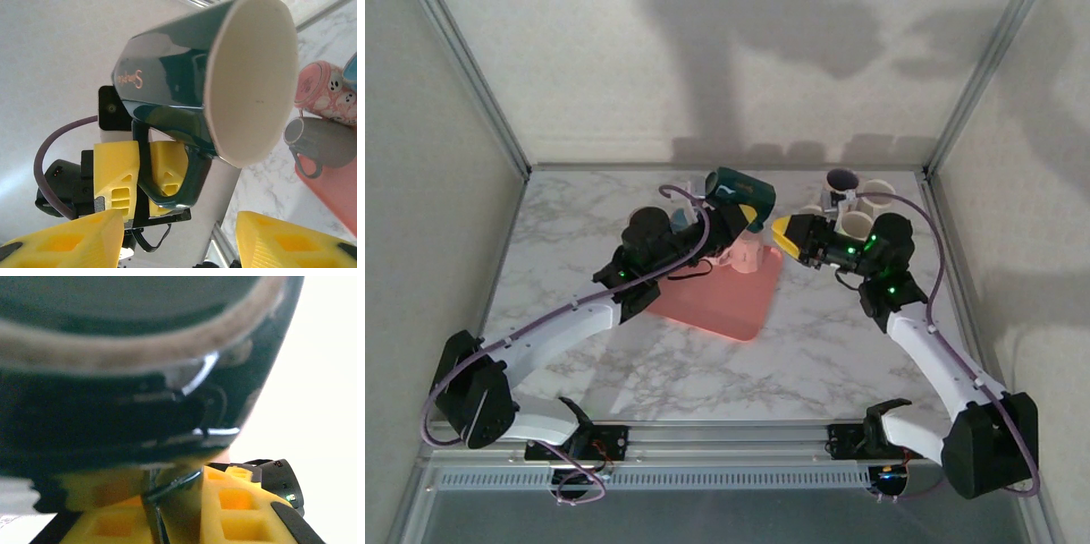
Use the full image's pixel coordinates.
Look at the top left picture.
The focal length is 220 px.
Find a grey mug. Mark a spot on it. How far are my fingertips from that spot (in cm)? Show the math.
Where the fingertips would meet: at (179, 220), depth ≈ 9.3 cm
Grey mug: at (318, 142), depth ≈ 37.2 cm
Ahead = object depth − fingertip depth = 37.2 − 9.3 = 27.9 cm
Right of the fingertips ≈ 23.9 cm
Down from the fingertips ≈ -2.4 cm
Distance = √(ahead² + right² + down²) = √(27.9² + 23.9² + (-2.4)²) = 36.8 cm
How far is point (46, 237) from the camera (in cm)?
6.7
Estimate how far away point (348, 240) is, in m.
0.344
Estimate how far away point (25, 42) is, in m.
0.681
